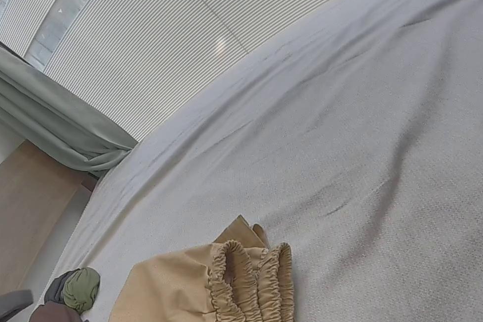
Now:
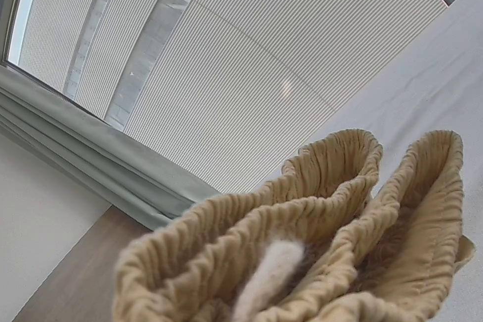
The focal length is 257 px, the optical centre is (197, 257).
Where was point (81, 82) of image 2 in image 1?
[3, 18]
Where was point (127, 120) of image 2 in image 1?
[49, 59]
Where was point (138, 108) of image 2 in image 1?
[63, 46]
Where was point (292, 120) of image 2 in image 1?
[194, 72]
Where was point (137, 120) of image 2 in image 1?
[60, 59]
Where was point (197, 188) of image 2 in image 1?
[105, 126]
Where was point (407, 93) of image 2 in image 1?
[274, 56]
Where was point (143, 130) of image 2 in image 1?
[61, 70]
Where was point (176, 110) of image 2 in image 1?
[92, 54]
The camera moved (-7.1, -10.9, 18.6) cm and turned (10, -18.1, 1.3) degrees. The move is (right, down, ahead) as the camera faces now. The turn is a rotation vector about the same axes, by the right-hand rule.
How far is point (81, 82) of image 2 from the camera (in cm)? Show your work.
Same point in image 1: (3, 18)
Lens distortion: too large to triangulate
Depth by eye ≈ 103.9 cm
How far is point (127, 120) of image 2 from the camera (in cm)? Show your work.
Same point in image 1: (49, 59)
Lens distortion: too large to triangulate
Depth by eye ≈ 111.7 cm
